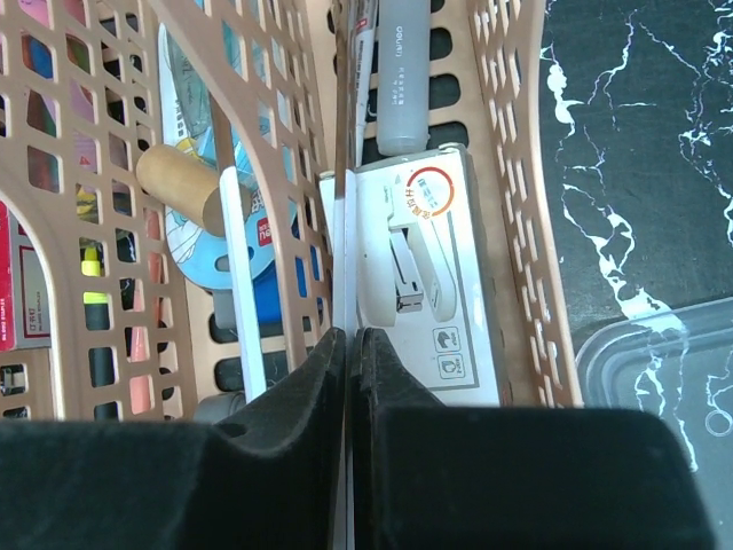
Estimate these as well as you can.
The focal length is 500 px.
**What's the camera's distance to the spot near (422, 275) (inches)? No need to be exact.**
I'd estimate 7 in.

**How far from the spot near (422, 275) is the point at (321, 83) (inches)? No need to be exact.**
About 5 in.

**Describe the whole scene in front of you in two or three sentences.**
My dark gripper is reaching down over tan plastic baskets with perforated sides, holding a long, thin, light-coloured object between its jaws. The baskets contain assorted stationery, including a white box, a grey translucent tube, a brown cylinder and a marker with a yellow-green part. To the right is a black surface with white marble-like veins, with part of a clear plastic container resting on it.

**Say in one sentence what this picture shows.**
It shows a robot gripper over tan plastic baskets of stationery items beside a black marble-patterned surface.

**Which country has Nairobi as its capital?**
Nairobi is the capital of Kenya.

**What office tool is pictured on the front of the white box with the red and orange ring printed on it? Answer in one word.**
Stapler

